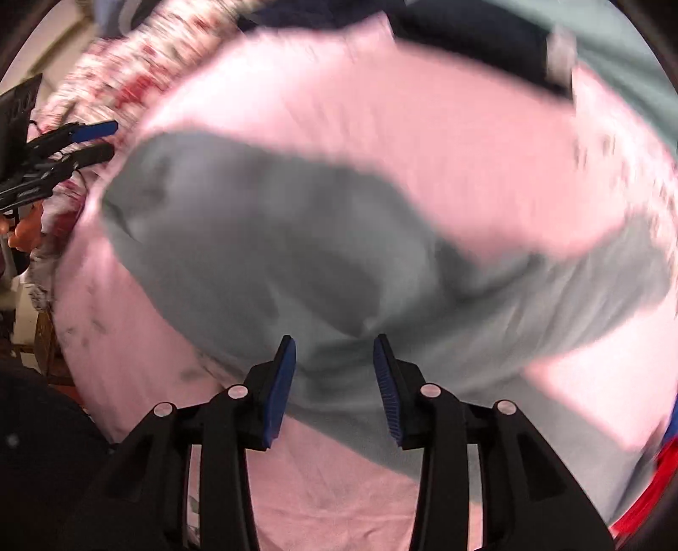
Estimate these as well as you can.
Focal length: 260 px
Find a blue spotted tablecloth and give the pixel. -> not visible
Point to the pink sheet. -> 424,140
